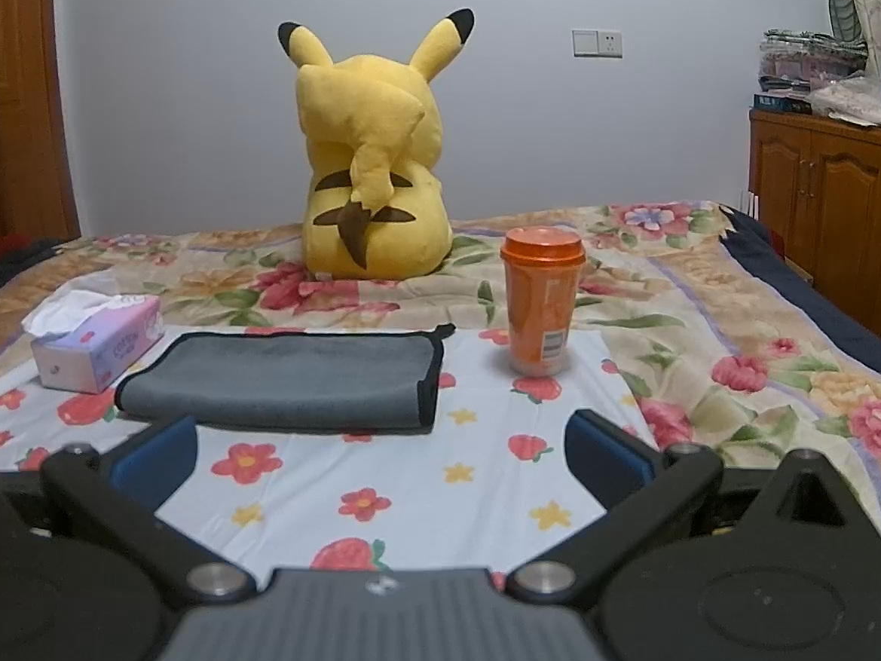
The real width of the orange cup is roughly 6.5 centimeters.
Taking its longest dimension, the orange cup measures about 14.4 centimeters.
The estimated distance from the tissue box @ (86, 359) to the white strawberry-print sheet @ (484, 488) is 40.9 centimeters.
